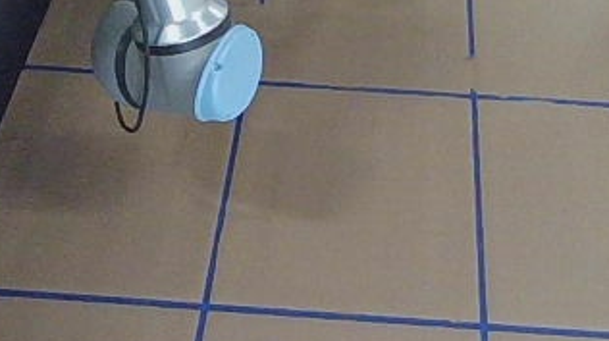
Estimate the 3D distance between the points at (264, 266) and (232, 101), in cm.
33.4
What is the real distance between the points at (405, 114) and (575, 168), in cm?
29.0
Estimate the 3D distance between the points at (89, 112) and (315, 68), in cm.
39.5
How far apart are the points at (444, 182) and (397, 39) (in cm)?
30.4
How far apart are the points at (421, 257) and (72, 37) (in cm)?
74.6
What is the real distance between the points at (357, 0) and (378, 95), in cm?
22.3
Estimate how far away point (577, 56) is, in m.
1.292
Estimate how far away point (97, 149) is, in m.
1.179
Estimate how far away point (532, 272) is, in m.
1.055
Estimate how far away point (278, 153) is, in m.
1.172
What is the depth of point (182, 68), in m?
0.802
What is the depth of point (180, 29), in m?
0.787
